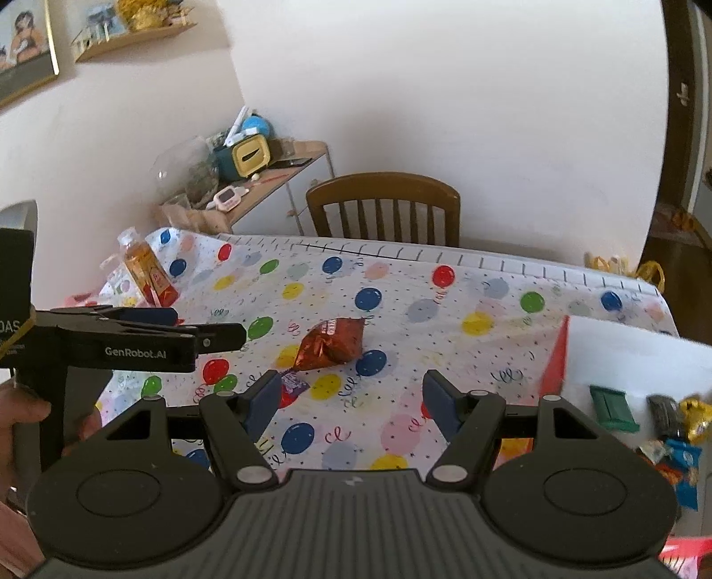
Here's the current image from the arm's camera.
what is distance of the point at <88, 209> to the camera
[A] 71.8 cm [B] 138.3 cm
A
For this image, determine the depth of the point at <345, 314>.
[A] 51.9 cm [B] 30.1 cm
A
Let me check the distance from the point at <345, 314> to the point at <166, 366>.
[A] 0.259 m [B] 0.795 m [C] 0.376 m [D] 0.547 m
C
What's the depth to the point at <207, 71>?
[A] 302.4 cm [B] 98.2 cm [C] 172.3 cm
B
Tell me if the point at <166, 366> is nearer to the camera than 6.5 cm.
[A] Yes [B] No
B
